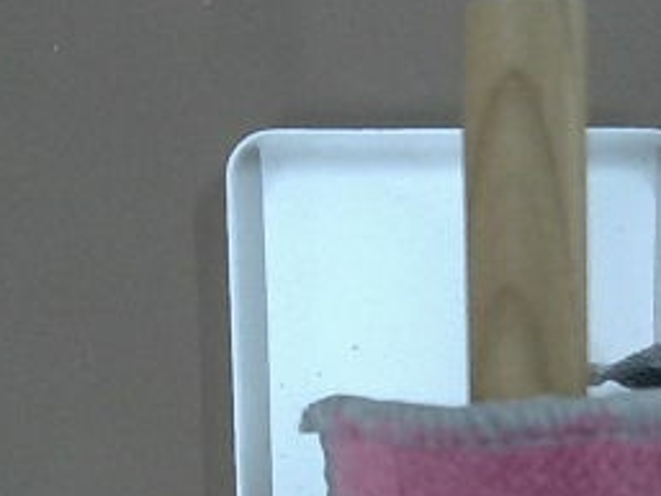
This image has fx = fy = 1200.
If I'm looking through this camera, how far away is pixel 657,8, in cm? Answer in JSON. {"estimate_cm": 28}
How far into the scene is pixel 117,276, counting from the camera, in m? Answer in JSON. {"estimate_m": 0.27}
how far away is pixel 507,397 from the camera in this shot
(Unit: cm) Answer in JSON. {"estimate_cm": 14}
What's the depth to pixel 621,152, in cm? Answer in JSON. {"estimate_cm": 28}
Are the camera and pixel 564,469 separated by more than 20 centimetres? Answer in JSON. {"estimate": false}
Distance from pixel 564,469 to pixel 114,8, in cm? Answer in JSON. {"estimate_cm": 17}
